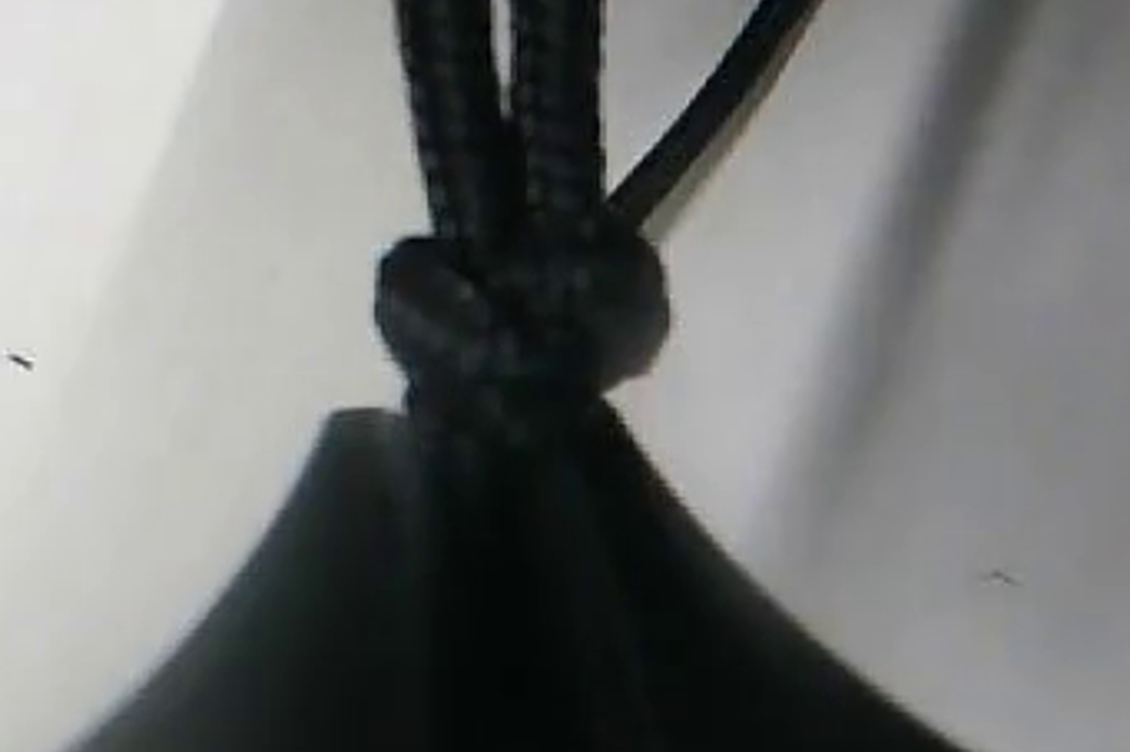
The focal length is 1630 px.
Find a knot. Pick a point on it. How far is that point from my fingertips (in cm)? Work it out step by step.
Where the fingertips would meet: at (491, 602), depth ≈ 12.0 cm
Knot: at (508, 342), depth ≈ 11.4 cm
Ahead = object depth − fingertip depth = 11.4 − 12.0 = -0.6 cm
Right of the fingertips ≈ 0.1 cm
Down from the fingertips ≈ -2.0 cm
Straight-line distance = √(ahead² + right² + down²) = √((-0.6)² + 0.1² + (-2.0)²) = 2.1 cm
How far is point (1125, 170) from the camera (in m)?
0.232
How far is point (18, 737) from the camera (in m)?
0.296
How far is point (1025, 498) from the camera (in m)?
0.231
